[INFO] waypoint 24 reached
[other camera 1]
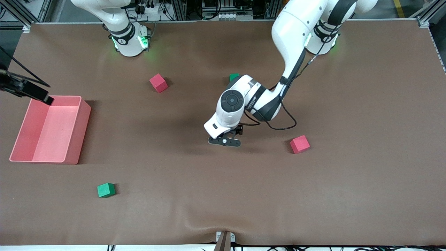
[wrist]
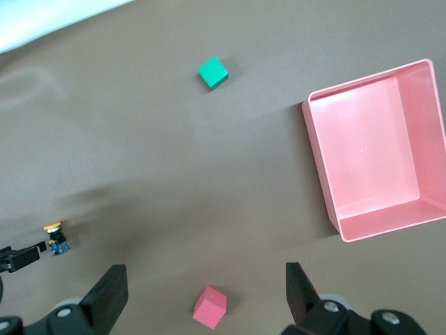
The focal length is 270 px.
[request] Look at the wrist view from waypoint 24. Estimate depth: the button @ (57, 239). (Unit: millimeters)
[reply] ~672 mm
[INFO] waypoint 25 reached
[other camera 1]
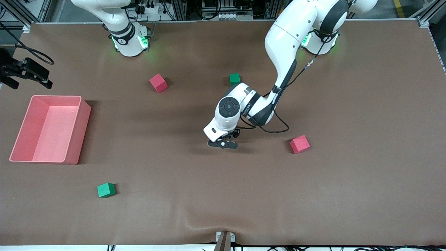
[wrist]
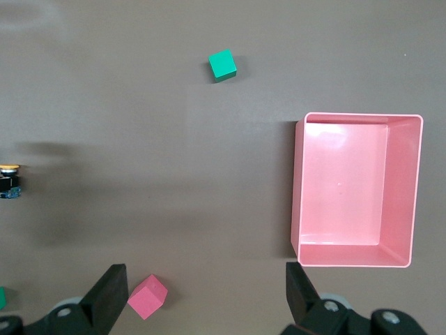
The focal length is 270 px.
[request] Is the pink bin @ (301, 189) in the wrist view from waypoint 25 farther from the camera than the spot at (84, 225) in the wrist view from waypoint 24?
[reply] No
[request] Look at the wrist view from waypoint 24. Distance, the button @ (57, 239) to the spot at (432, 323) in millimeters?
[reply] ~980 mm
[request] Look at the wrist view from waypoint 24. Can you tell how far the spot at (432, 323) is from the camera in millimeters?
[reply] ~689 mm
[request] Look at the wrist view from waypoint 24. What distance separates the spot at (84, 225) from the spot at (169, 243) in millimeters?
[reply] ~226 mm
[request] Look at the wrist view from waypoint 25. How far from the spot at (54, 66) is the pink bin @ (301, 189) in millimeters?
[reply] ~629 mm
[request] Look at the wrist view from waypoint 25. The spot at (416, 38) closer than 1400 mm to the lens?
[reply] Yes
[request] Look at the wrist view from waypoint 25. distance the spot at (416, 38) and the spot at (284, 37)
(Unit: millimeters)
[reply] ~305 mm
